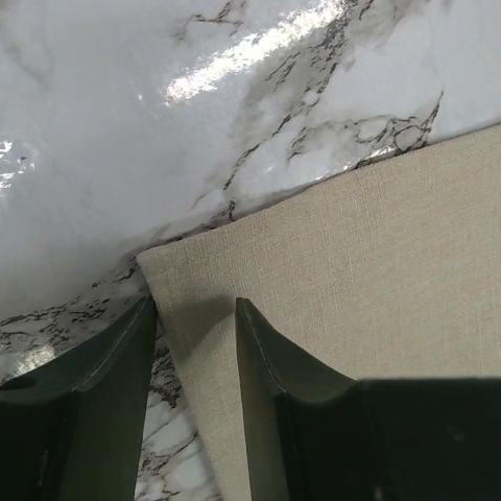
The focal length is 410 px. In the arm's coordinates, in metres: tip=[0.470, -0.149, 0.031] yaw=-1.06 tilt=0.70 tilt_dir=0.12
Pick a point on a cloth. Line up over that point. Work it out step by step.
Cloth: pixel (401, 268)
Where the gripper would land: (190, 300)
Error right in the image: about 0.097 m
Error up in the image: about 0.004 m
Image right, in the arm's axes = (cos(yaw), sin(yaw)) = (cos(-1.06), sin(-1.06)) = (0.489, -0.872)
Image up, in the arm's axes = (-sin(yaw), cos(yaw)) = (0.872, 0.489)
Move = error right * image right + error up * image up = 0.097 * (0.489, -0.872) + 0.004 * (0.872, 0.489) = (0.051, -0.083) m
New position = tip + move = (0.470, -0.149) + (0.051, -0.083) = (0.521, -0.232) m
Distance to move = sqrt(0.051^2 + (-0.083)^2) = 0.097 m
Already lined up (within 0.02 m)? 0.097 >= 0.02, so no
